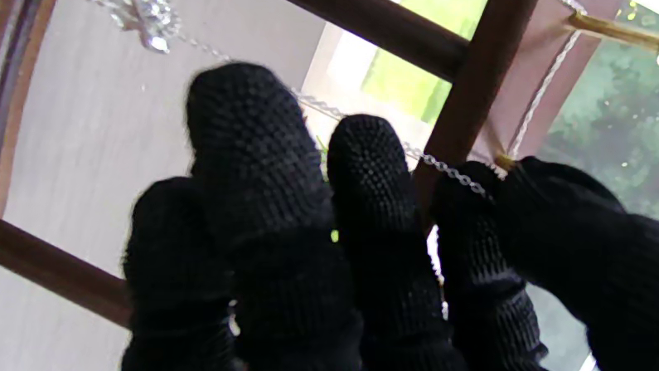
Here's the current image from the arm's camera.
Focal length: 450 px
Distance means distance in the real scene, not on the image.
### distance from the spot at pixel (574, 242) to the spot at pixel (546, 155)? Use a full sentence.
The spot at pixel (574, 242) and the spot at pixel (546, 155) sit about 50.0 cm from each other.

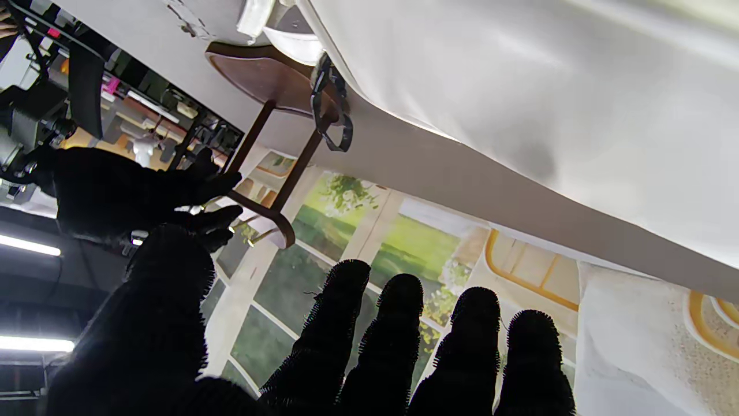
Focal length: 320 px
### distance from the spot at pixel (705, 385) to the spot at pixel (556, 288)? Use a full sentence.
The spot at pixel (705, 385) and the spot at pixel (556, 288) sit about 19.9 cm from each other.

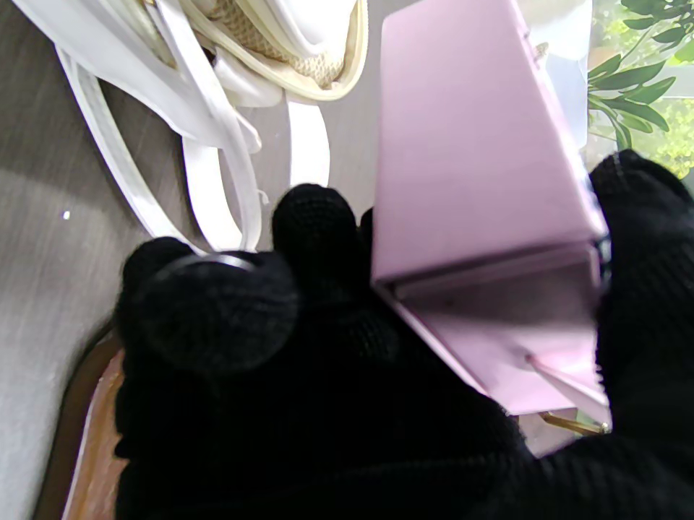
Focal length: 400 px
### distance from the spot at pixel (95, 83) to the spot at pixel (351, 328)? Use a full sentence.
The spot at pixel (95, 83) and the spot at pixel (351, 328) sit about 16.4 cm from each other.

